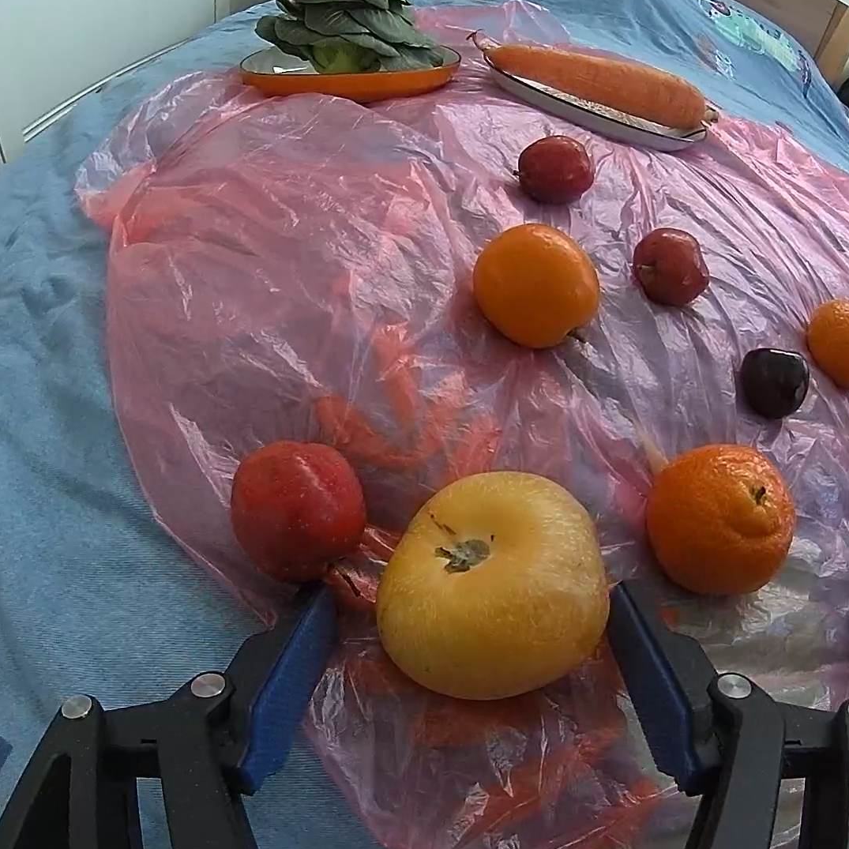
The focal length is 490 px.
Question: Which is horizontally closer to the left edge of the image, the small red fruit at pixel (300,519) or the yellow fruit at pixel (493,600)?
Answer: The small red fruit.

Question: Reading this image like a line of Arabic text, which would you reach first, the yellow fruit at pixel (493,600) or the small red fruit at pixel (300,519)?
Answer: The yellow fruit.

